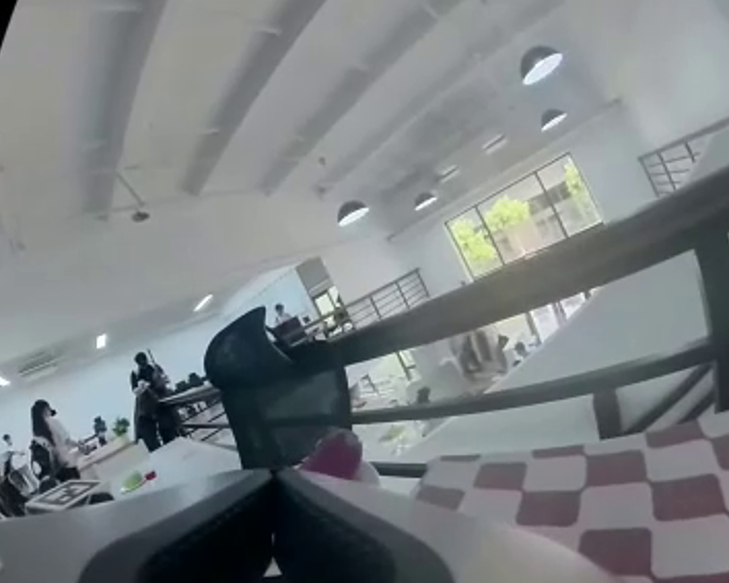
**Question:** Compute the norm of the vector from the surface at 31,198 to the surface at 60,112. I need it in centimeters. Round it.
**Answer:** 120 cm.

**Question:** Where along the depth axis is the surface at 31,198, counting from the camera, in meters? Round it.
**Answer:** 2.20 m.

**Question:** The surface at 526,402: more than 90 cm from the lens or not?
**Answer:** No.

